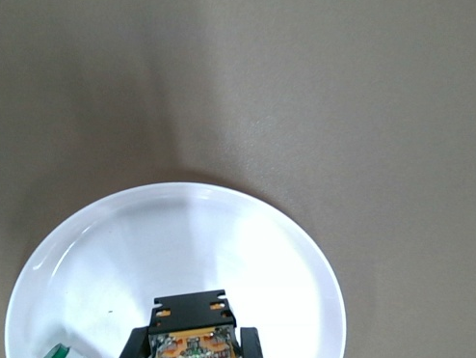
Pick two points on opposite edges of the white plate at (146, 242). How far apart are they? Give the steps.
Actual size ≈ 17.2 cm
Edges: (17, 282), (338, 286)
Apparent size = sqrt((338 - 17)^2 + (286 - 282)^2) = 321 px
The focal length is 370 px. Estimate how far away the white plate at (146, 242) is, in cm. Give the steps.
Distance from the camera = focal length * actual size / apparent size = 370 * 17.2 / 321 = 19.8 cm
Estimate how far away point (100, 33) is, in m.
0.180
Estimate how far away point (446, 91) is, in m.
0.199
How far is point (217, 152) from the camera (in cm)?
19.8
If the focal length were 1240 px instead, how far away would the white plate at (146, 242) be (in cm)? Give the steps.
Distance from the camera = focal length * actual size / apparent size = 1240 * 17.2 / 321 = 66.4 cm
